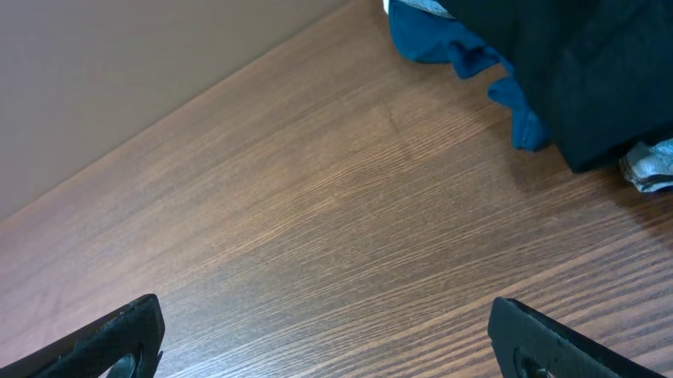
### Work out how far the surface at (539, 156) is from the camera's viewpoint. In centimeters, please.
23.6 centimeters

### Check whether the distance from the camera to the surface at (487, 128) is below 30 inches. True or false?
True

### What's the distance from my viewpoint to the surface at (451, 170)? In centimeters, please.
26.3 centimeters

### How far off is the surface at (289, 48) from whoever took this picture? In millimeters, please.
535 millimeters

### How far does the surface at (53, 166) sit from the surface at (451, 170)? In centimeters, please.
70.5 centimeters

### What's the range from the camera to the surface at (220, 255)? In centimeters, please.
32.2 centimeters

